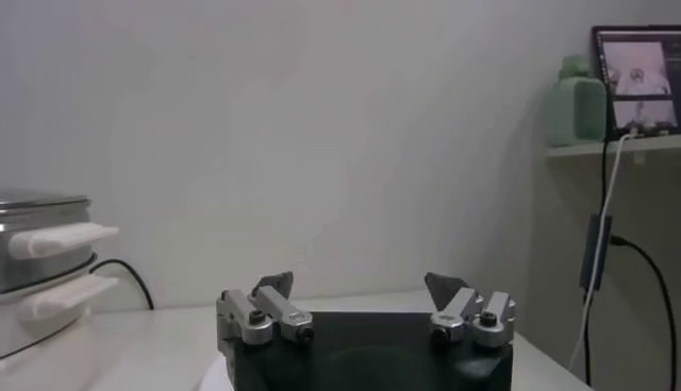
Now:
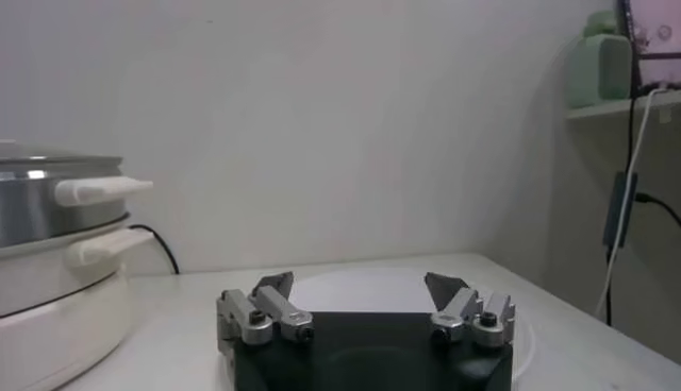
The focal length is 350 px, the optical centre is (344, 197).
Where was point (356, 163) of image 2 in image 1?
[336, 198]
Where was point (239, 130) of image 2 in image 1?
[219, 164]
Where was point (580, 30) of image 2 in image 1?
[555, 72]
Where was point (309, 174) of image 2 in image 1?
[288, 209]
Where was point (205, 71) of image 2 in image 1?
[187, 106]
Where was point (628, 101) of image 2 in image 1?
[601, 145]
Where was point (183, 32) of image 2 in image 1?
[165, 68]
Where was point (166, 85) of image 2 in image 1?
[147, 119]
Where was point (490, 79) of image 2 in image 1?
[469, 117]
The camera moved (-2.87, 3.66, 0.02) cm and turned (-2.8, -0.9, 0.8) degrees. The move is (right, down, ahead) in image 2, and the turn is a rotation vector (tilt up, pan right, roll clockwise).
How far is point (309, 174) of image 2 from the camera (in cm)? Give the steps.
Match in image 1: (288, 209)
Lens distortion: small
With the camera's turn undone = (288, 209) rotated by (2.8, 0.9, -0.8) degrees = (294, 193)
Shift in y = 193 - 174 = 19 px
Pixels from centre = 193 - 197 = -4 px
Depth = (focal length * move down - pixels from centre * move ahead) / shift = (350 * 3.66 - (-4) * 0.02) / 19 = (1281 - (-0.08)) / 19 = 1281.08 / 19 = 67.4 cm
